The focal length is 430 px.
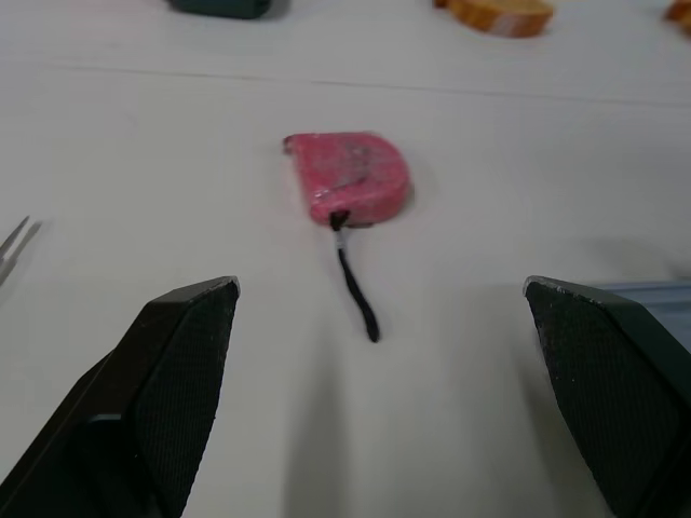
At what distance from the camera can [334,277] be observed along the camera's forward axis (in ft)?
0.616

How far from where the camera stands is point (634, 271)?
7.92 inches

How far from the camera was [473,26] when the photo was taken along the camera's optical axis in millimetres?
396

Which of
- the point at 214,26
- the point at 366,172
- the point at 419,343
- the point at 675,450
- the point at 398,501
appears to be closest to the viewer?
the point at 675,450

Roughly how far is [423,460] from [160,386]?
108mm

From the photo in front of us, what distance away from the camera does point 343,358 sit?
0.163 meters

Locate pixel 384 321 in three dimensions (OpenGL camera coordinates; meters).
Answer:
(0.016, -0.026, -0.175)

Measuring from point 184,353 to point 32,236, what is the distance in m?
0.164

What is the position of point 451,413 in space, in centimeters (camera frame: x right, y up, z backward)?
(3.8, -5.6, -15.3)

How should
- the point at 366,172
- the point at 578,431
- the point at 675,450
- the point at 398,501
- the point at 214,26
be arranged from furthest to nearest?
the point at 214,26, the point at 366,172, the point at 398,501, the point at 578,431, the point at 675,450

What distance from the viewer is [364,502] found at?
132 mm

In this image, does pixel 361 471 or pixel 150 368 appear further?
pixel 361 471

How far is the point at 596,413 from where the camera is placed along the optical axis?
7.5cm

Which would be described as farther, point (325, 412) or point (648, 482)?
point (325, 412)

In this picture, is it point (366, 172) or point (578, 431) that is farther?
point (366, 172)

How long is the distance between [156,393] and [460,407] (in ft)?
0.398

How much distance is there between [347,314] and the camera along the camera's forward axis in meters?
0.176

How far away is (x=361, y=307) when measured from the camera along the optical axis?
175mm

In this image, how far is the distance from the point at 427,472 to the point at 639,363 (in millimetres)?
95

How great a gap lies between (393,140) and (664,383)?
0.222 m

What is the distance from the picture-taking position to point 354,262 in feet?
0.640

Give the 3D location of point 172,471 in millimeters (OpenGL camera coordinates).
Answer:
(-28, -34, -66)
